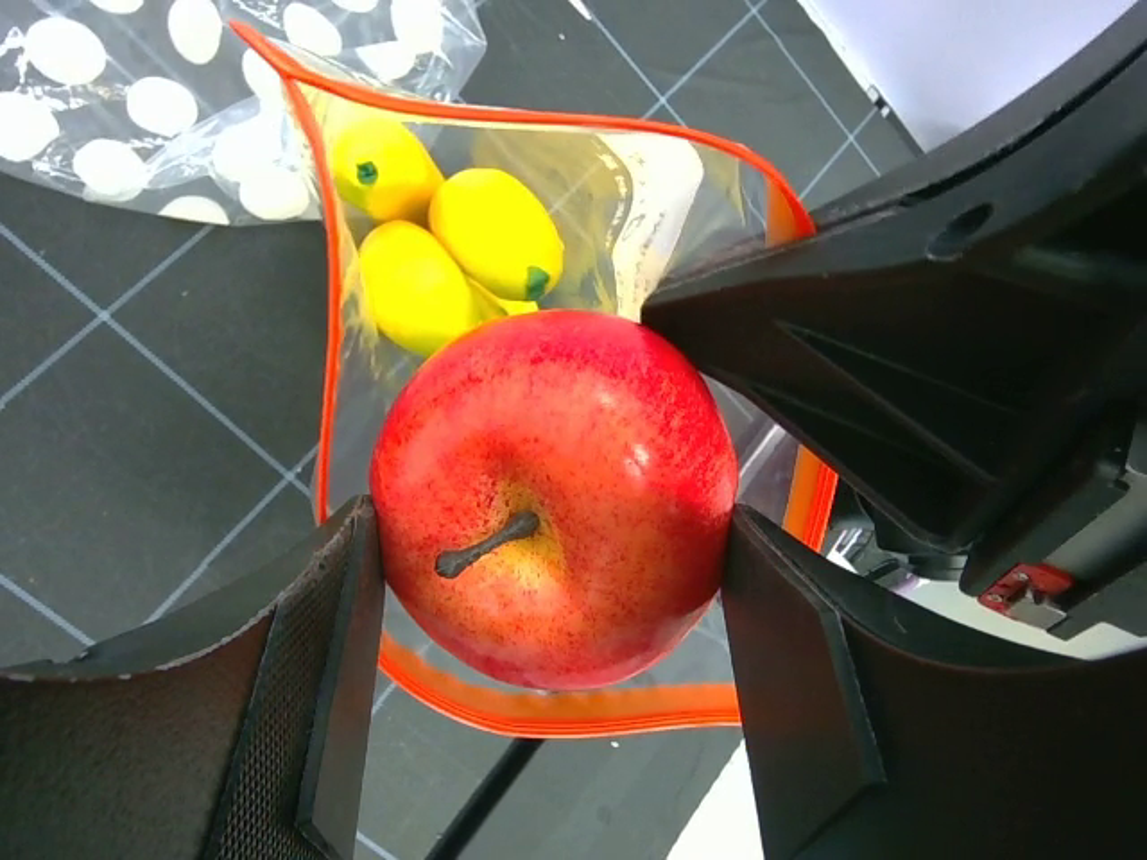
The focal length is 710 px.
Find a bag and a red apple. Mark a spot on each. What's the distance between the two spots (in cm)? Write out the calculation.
Bag: pixel (137, 106), depth ≈ 31.9 cm
Red apple: pixel (556, 461), depth ≈ 12.4 cm
Offset in the image plane ≈ 25.1 cm
Depth offset = 31.9 - 12.4 = 19.5 cm
Total distance = sqrt(offset in the image plane^2 + depth offset^2) = sqrt(25.1^2 + 19.5^2) = 31.8 cm
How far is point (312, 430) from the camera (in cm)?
34.7
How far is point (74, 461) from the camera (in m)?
0.31
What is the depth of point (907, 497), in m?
0.13
